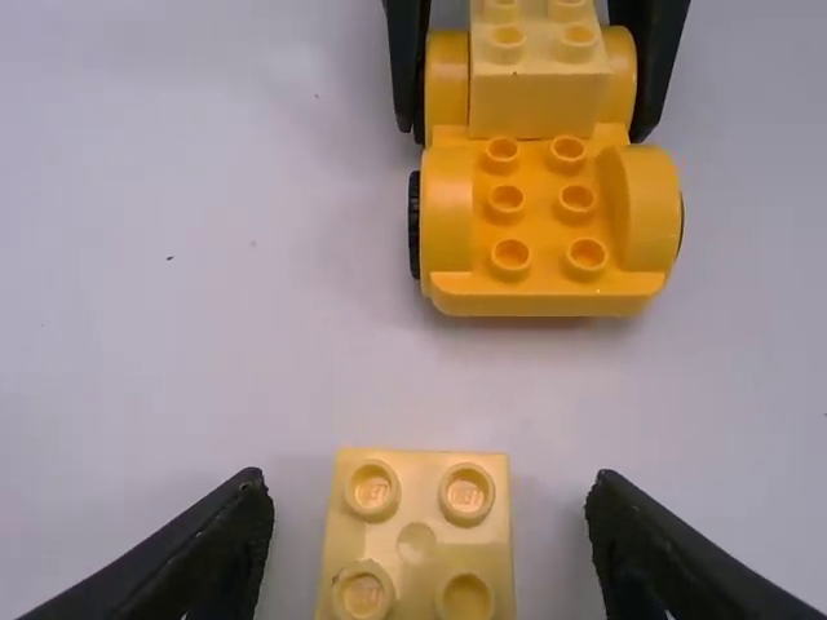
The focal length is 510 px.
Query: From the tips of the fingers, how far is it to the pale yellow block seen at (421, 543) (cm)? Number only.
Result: 1.2
